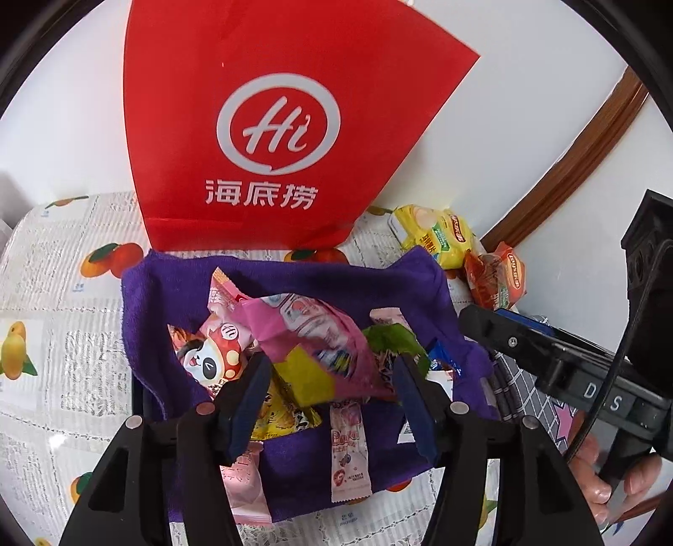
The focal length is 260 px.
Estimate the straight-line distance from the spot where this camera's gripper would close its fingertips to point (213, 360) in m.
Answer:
0.082

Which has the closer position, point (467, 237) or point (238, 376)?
point (238, 376)

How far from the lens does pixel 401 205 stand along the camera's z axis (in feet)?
1.406

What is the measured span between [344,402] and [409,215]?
0.282 m

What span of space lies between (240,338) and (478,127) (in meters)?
0.422

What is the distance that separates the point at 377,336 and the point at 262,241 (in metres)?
0.155

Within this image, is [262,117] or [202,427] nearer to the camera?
[202,427]

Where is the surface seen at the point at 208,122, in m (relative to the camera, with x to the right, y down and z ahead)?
(-0.081, -0.110, 0.127)

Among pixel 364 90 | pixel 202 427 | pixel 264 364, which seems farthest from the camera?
pixel 364 90

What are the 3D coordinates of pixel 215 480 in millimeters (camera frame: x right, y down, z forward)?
(-29, 48, 47)

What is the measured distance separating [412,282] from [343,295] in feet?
0.296

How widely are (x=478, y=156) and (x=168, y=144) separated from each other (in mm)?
441

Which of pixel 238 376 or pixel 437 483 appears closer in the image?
pixel 238 376

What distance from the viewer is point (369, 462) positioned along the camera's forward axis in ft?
0.635

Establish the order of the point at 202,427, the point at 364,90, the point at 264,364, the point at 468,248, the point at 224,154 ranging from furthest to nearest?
the point at 468,248 > the point at 224,154 > the point at 364,90 > the point at 264,364 > the point at 202,427

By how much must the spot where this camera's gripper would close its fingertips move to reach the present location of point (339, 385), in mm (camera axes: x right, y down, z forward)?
(5, 25, 26)

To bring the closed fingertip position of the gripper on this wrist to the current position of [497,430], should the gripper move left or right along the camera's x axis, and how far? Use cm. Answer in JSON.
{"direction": "right", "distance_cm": 5.6}

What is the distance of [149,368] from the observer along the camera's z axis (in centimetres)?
14.9

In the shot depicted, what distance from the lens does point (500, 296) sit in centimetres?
34.6

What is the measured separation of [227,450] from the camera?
6.1 centimetres

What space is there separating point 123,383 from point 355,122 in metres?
0.274

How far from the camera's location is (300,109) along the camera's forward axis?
0.447 ft

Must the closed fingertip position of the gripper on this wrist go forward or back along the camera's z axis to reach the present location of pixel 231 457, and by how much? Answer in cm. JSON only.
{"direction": "back", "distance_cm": 6.9}

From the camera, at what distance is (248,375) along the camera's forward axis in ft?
0.313

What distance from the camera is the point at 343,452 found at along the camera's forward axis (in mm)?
153

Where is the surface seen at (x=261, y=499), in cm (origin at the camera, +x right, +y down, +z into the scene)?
(-4.9, 14.4, 13.1)

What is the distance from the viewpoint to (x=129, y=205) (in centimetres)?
24.1
